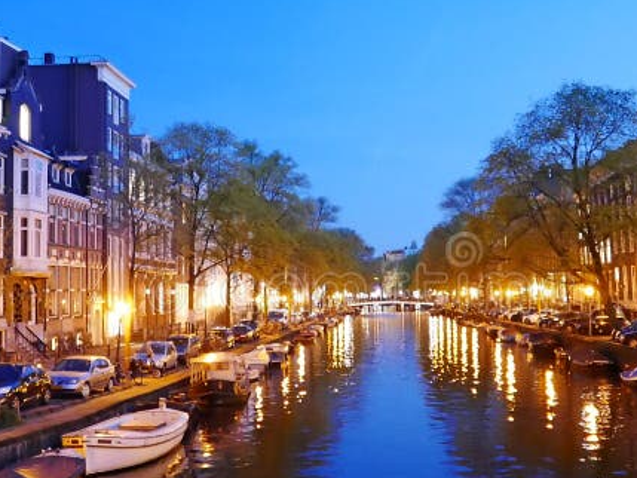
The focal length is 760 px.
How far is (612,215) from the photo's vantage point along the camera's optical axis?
183 feet

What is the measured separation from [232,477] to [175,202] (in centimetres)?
4090

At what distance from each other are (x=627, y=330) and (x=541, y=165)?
14705mm

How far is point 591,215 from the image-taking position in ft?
185

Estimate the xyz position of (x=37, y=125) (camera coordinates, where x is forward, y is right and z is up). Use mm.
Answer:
(55527, -19763, 7977)

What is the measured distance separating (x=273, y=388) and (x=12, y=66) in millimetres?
31149

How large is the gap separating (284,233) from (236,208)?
989 centimetres

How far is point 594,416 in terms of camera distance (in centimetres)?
3177

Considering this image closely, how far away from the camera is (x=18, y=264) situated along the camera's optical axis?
4897 centimetres

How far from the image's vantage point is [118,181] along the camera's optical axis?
66.1 metres

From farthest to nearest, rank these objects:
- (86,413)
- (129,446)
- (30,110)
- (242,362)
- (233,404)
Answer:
1. (30,110)
2. (242,362)
3. (233,404)
4. (86,413)
5. (129,446)

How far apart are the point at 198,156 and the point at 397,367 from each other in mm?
22782

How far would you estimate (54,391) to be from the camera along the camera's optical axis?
32830 millimetres

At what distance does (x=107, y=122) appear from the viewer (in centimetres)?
6465

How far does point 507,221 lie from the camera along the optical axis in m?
65.1

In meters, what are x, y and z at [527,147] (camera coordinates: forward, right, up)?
(58.90, 16.48, 7.17)

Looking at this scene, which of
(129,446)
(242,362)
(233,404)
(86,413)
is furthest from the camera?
(242,362)

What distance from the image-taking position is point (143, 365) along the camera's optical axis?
141 feet

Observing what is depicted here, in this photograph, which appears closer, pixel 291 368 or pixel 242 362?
pixel 242 362

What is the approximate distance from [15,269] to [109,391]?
1666cm

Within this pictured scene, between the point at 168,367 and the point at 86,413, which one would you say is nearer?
the point at 86,413

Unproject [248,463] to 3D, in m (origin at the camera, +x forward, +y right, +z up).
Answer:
(24.40, -2.24, -7.28)

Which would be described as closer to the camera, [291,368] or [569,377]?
[569,377]
